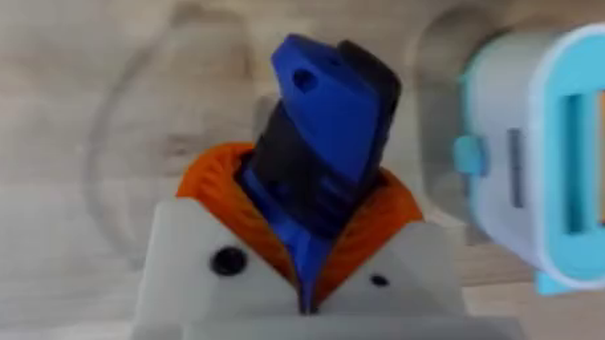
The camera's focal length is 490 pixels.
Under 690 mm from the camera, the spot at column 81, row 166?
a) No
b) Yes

b

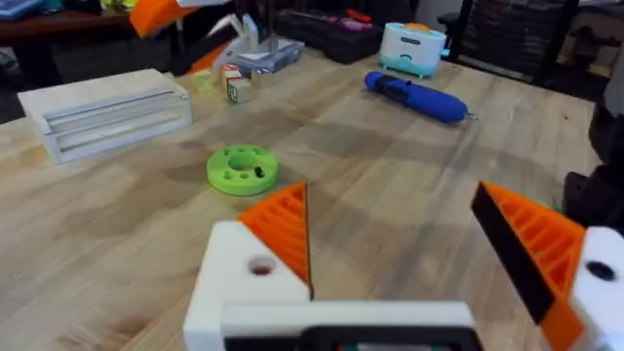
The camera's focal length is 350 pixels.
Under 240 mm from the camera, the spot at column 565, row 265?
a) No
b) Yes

b

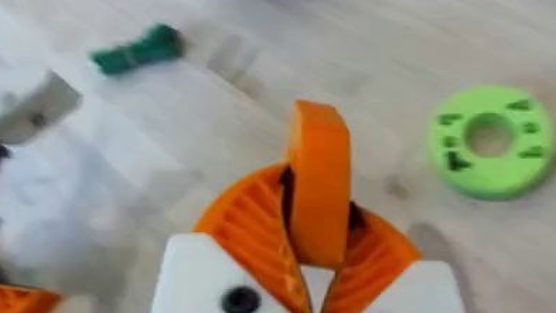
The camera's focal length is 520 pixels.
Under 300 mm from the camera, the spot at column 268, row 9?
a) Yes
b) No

b

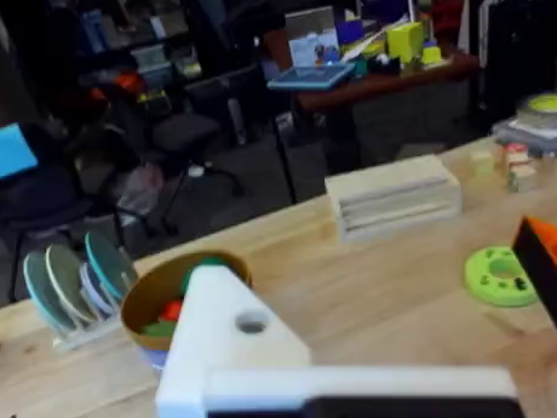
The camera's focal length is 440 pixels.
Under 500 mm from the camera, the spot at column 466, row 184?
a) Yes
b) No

b

